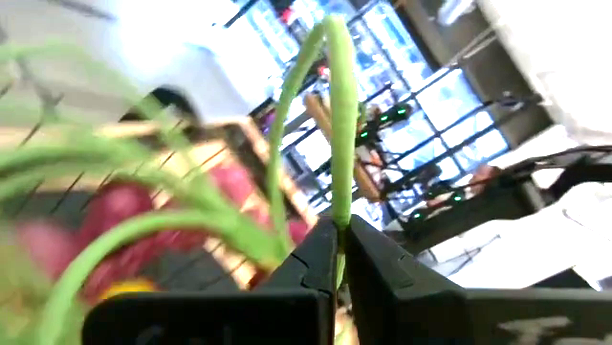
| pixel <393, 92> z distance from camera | 11ft |
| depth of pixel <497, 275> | 11ft |
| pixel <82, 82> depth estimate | 5ft |
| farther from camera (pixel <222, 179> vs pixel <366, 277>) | pixel <222, 179> |
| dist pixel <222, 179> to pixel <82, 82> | 5ft |
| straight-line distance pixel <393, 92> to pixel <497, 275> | 8ft |
